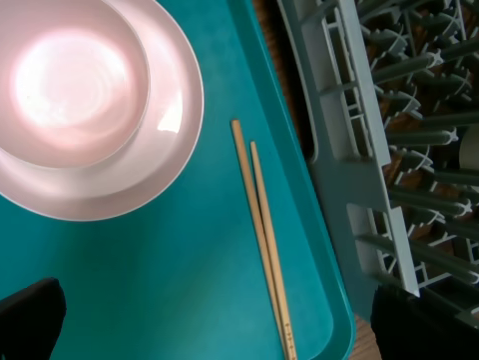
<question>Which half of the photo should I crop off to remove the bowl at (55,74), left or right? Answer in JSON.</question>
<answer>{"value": "left"}</answer>
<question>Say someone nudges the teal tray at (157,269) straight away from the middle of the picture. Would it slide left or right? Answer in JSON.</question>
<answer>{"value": "left"}</answer>
